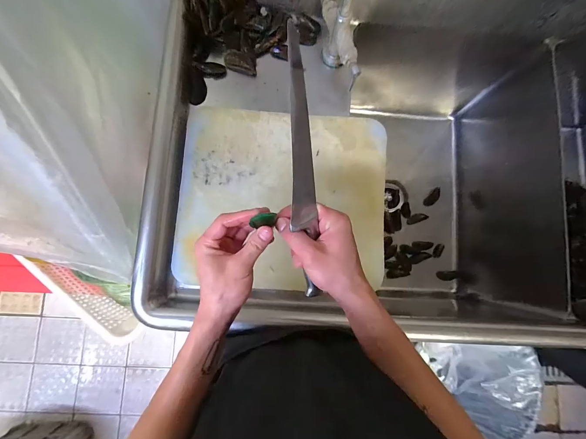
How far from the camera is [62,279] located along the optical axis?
0.68 metres

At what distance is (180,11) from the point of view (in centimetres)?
53.0

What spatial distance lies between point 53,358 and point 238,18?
1547 millimetres

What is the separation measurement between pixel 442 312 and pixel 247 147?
79.3 cm

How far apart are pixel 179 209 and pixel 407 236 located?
29.17 inches

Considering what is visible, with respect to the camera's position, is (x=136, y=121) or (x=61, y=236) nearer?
(x=61, y=236)

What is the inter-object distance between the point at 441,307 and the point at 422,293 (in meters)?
0.07

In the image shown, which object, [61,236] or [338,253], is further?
[61,236]

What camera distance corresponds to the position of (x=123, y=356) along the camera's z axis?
1.25m

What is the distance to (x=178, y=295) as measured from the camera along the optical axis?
1.722ft

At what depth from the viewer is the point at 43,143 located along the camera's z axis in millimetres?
310

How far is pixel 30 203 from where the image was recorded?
1.133ft

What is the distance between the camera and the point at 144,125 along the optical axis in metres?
0.54

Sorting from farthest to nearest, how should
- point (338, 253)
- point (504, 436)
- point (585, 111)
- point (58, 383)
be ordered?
point (58, 383)
point (585, 111)
point (504, 436)
point (338, 253)

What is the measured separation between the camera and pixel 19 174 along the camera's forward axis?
316 millimetres

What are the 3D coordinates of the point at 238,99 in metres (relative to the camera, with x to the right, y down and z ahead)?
(-0.115, -0.255, 0.589)

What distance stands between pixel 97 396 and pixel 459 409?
1.51 meters

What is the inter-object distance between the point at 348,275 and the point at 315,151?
310 mm

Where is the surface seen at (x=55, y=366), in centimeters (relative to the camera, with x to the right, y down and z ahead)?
(-105.0, 65.0, 122.8)

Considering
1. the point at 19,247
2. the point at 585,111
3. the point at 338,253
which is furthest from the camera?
the point at 585,111

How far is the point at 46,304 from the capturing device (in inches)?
49.25

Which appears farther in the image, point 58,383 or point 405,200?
point 58,383

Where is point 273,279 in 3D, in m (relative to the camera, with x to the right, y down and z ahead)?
(-0.037, 0.114, 0.525)
